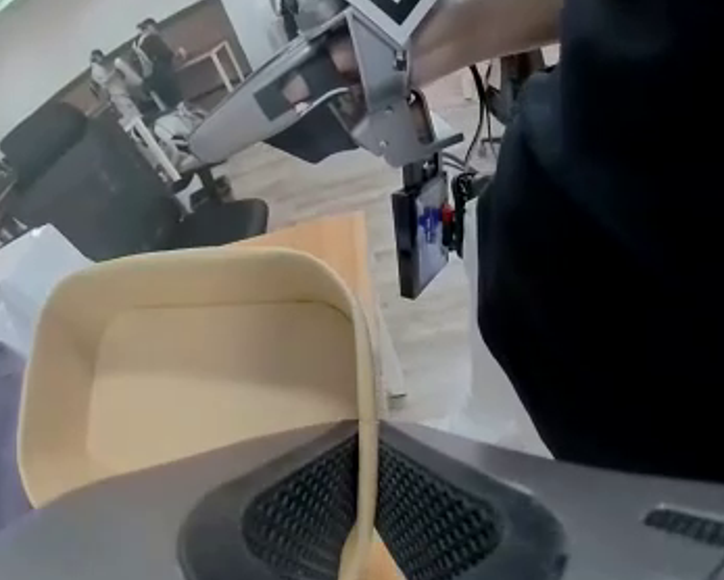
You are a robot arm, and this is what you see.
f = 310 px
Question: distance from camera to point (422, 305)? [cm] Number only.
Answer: 124.9

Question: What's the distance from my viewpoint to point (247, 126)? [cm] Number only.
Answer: 16.5

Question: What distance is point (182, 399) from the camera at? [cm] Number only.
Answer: 15.3

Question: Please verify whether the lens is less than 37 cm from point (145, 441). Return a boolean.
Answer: true

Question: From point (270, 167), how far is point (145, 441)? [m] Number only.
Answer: 2.341

